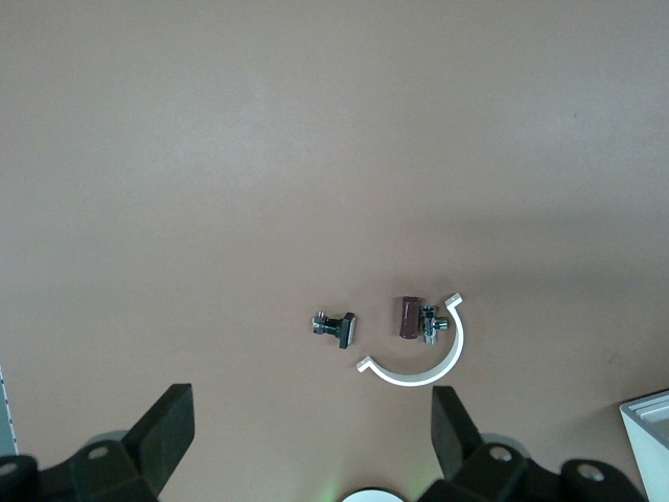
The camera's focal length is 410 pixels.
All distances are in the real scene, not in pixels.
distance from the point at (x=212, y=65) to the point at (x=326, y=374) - 51 cm
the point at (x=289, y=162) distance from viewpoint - 61 cm
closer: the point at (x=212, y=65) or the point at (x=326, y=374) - the point at (x=212, y=65)
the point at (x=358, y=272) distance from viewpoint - 64 cm
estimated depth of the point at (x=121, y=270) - 66 cm
